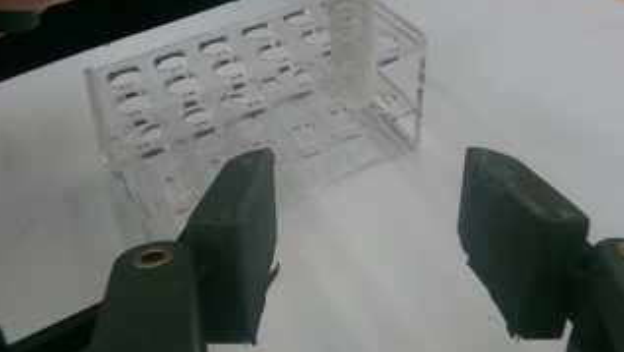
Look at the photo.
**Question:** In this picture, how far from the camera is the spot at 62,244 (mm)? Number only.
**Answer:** 241

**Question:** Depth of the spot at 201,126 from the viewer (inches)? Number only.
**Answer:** 7.4

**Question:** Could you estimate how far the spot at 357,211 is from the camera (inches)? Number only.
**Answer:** 9.0

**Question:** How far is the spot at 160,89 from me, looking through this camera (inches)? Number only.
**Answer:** 8.2

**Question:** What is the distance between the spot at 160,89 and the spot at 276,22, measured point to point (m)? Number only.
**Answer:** 0.073

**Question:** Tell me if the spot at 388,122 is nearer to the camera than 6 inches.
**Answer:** No

